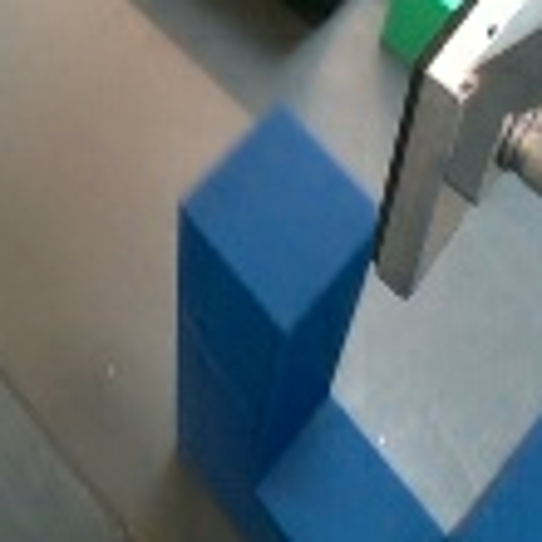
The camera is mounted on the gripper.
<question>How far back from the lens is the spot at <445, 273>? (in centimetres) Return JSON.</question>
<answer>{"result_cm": 27.4}</answer>
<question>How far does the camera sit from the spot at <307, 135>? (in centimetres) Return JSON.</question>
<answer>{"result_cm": 16.3}</answer>
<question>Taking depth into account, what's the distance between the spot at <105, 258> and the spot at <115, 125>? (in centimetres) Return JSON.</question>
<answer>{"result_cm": 4.4}</answer>
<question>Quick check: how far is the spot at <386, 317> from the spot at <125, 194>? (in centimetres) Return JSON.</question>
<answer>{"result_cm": 9.7}</answer>
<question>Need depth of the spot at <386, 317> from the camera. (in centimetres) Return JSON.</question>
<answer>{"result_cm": 26.5}</answer>
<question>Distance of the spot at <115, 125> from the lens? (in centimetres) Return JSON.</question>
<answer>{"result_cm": 28.4}</answer>
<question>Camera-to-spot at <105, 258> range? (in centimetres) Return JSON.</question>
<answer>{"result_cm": 26.2}</answer>
